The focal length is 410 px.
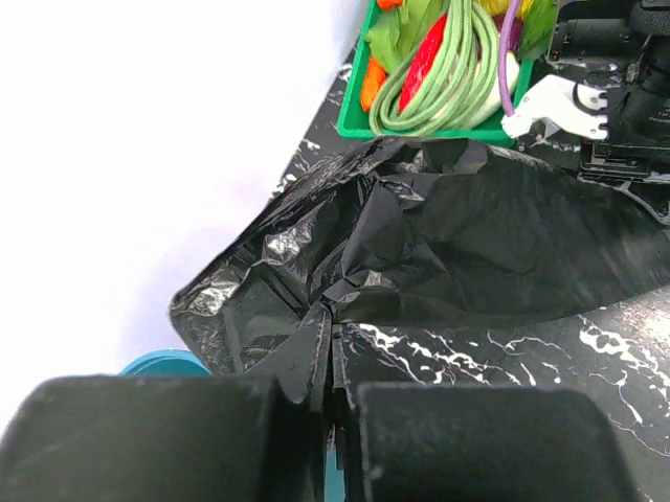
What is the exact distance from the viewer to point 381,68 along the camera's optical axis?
582 millimetres

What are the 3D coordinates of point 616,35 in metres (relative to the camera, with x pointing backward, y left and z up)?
(-0.269, -0.186, 0.147)

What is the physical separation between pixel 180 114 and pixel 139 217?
0.149 m

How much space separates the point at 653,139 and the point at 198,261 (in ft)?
1.965

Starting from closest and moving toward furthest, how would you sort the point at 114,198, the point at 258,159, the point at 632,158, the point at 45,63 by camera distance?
1. the point at 632,158
2. the point at 45,63
3. the point at 114,198
4. the point at 258,159

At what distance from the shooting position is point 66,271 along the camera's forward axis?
0.515 m

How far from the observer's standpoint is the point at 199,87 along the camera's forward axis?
1.739 ft

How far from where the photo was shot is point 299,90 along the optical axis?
0.652 m

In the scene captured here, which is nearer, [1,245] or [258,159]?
[1,245]

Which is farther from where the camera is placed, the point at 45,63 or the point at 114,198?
the point at 114,198

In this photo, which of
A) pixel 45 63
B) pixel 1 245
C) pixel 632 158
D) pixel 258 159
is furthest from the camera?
pixel 258 159

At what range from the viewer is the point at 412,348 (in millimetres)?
532

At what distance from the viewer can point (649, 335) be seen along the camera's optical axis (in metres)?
0.411

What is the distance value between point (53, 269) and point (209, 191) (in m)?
0.228

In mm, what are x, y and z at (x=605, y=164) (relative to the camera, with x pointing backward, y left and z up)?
(-337, -224, 75)

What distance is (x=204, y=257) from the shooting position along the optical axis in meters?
0.673

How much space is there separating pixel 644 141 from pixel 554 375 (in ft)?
0.843

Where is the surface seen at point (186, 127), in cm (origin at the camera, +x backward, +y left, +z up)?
(-54.4, 20.0, 17.1)

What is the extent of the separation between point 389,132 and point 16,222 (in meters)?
0.453

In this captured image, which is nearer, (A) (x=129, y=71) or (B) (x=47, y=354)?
(A) (x=129, y=71)

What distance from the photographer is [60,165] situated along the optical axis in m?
0.454

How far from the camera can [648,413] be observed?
400 millimetres

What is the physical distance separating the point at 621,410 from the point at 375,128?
1.390 feet
